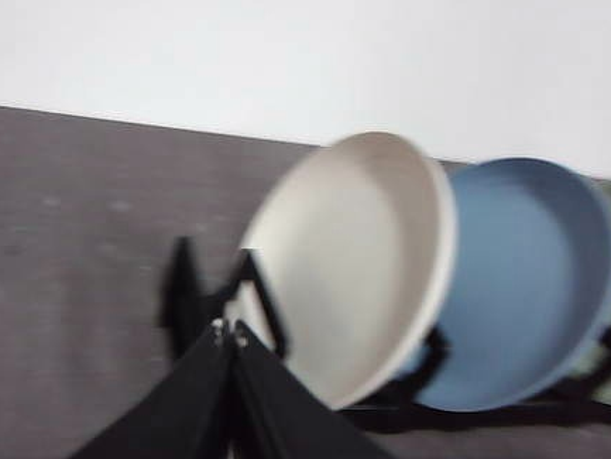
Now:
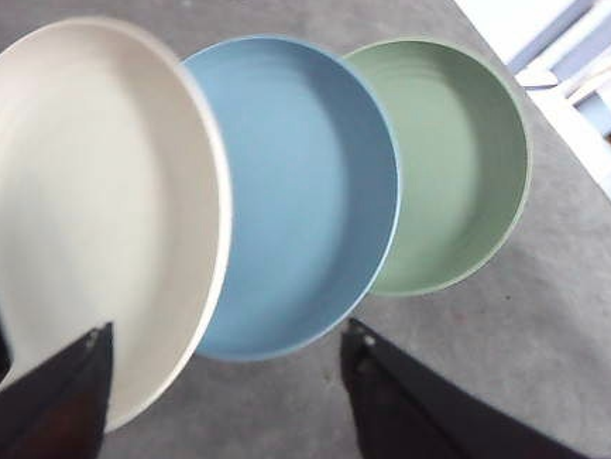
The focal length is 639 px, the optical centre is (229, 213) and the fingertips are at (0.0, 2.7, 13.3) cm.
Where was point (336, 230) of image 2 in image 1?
[561, 313]
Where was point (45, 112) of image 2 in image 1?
[323, 206]
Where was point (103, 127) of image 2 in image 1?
[364, 207]
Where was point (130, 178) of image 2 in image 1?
[383, 237]
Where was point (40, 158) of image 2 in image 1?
[317, 239]
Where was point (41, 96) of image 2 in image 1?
[321, 197]
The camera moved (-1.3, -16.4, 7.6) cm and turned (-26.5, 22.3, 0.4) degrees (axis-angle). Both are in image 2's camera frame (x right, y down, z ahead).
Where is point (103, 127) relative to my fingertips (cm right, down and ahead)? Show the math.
In image 1: (364, 207)
Lens distortion: small
With the camera's turn undone = (364, 207) rotated by (26.5, -22.3, -0.4) degrees = (107, -116)
Shift in y = -116 - 127 = -243 px
Pixels from centre = -116 - 213 = -329 px
Depth = (focal length × move down - pixels from centre × move ahead) / shift = (639 × (-16.4) - (-329) × 7.6) / (-243) = (-10479.6 - (-2500.4)) / (-243) = -7979.2 / (-243) = 32.8 cm
Right of the camera = (x - centre x) × depth / focal length = (103 - 229) × 32.8 / 639 = -6.5 cm
Down from the camera = (y - centre y) × depth / focal length = (127 - 213) × 32.8 / 639 = -4.4 cm
Offset = (right, down, depth) - fingertips = (-6.5, -4.4, 32.8) - (0.0, 2.7, 13.3) = (-6.5, -7.1, 19.5) cm
Is that point where the fingertips would close? no
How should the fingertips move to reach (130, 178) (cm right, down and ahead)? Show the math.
In image 1: (383, 237)
Lens distortion: small
With the camera's turn undone = (383, 237) rotated by (26.5, -22.3, -0.4) degrees = (128, -78)
Shift in y = -78 - 178 = -256 px
Pixels from centre = -78 - 213 = -291 px
Depth = (focal length × move down - pixels from centre × move ahead) / shift = (639 × (-16.4) - (-291) × 7.6) / (-256) = (-10479.6 - (-2211.6)) / (-256) = -8268 / (-256) = 32.3 cm
Right of the camera = (x - centre x) × depth / focal length = (130 - 229) × 32.3 / 639 = -5.0 cm
Down from the camera = (y - centre y) × depth / focal length = (178 - 213) × 32.3 / 639 = -1.8 cm
Offset = (right, down, depth) - fingertips = (-5.0, -1.8, 32.3) - (0.0, 2.7, 13.3) = (-5.0, -4.5, 19.0) cm
Is that point where the fingertips would close? no
